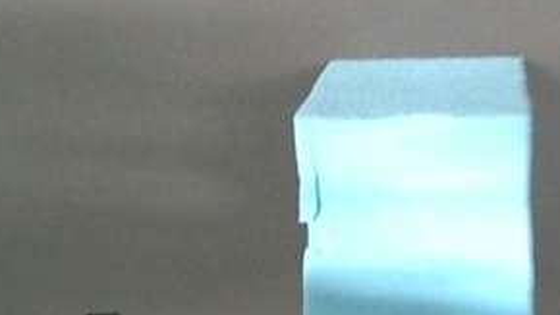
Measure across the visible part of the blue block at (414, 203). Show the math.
Physical size ~ 5.5 cm
Edges: (301, 204), (529, 202)
Size in the image = sqrt((529 - 301)**2 + (204 - 202)**2) = 228 px
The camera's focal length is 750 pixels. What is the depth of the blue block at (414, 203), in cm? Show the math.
Distance from the camera = focal length * physical size / size in the image = 750 * 5.5 / 228 = 18.1 cm
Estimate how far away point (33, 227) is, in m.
0.256
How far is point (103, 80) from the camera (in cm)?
24.0
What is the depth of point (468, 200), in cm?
17.9
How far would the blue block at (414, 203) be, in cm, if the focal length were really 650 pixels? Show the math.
Distance from the camera = focal length * physical size / size in the image = 650 * 5.5 / 228 = 15.7 cm
